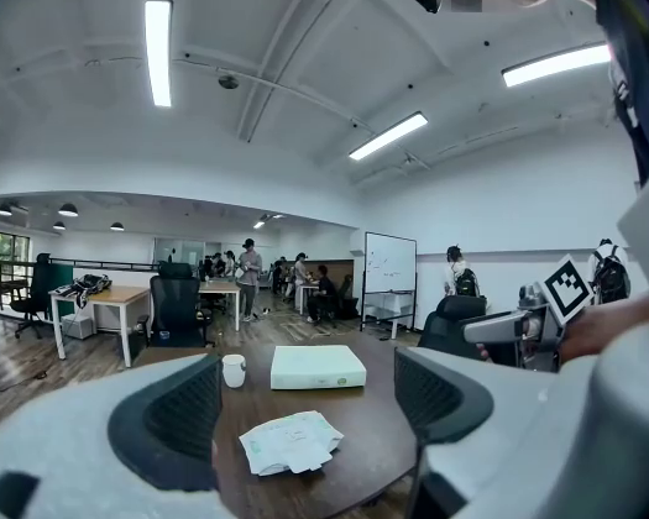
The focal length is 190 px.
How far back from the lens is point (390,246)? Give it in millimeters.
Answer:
Roughly 2956 mm.
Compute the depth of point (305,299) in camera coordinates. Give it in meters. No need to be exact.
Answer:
Roughly 4.46 m.
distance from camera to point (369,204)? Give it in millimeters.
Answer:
Roughly 4321 mm.
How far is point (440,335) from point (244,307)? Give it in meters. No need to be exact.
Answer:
Roughly 3.56 m.
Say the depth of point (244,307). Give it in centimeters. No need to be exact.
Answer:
Roughly 361 cm.
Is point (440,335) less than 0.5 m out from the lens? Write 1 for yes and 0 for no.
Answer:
0
